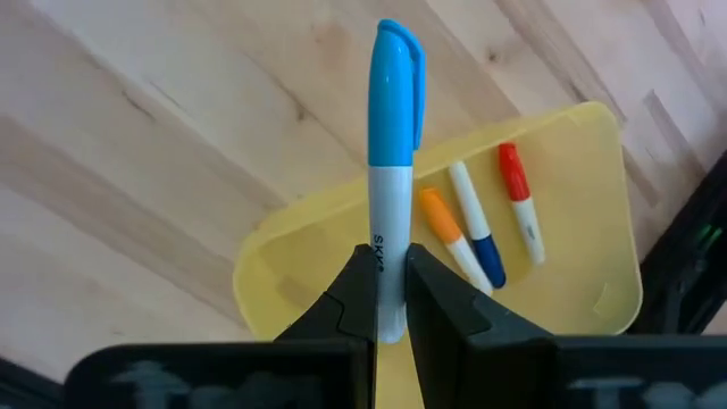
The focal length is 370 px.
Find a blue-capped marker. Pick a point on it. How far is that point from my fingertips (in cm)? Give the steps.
Where the fingertips would meet: pixel (397, 267), depth ≈ 10.9 cm
Blue-capped marker: pixel (398, 78), depth ≈ 9.7 cm
Ahead = object depth − fingertip depth = 9.7 − 10.9 = -1.2 cm
Right of the fingertips ≈ -0.1 cm
Down from the fingertips ≈ -5.1 cm
Total distance = √(ahead² + right² + down²) = √((-1.2)² + (-0.1)² + (-5.1)²) = 5.2 cm
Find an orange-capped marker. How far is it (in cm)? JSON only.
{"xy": [440, 219], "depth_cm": 21.5}
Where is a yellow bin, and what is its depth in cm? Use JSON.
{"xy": [576, 294], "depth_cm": 22.4}
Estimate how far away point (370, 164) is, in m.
0.103
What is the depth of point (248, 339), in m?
0.212
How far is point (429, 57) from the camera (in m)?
0.210
